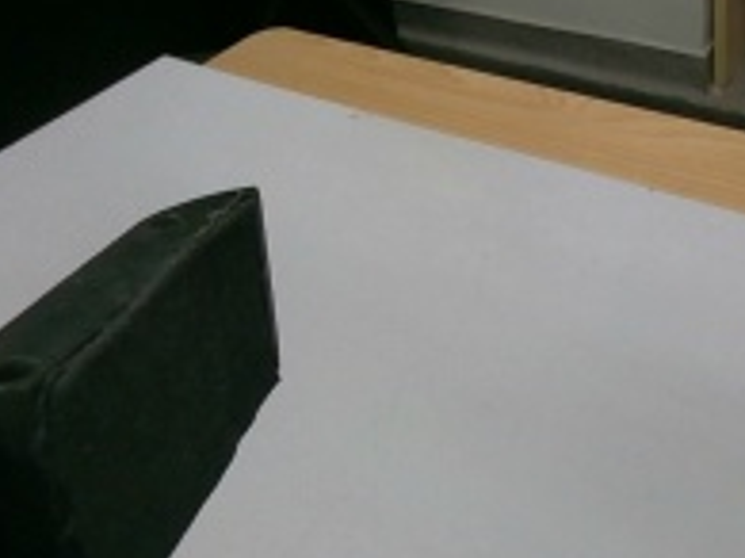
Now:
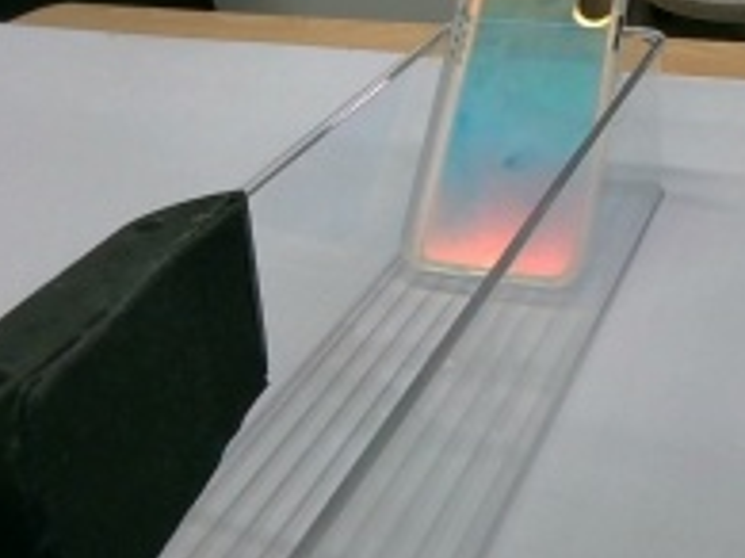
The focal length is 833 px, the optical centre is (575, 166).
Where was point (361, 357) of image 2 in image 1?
out of view
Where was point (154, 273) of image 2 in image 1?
on the gripper
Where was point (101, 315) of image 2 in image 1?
on the gripper
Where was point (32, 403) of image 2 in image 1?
on the gripper
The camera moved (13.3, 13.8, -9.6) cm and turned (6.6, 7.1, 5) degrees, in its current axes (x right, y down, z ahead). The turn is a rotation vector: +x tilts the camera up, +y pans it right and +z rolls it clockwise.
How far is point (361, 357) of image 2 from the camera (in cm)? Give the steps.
Match in image 1: out of view, so can't triangulate
Depth by eye ~ 28.9 cm
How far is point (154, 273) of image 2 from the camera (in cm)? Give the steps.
Match in image 1: it moves with the camera, so can't triangulate
Depth by eye ~ 7.3 cm
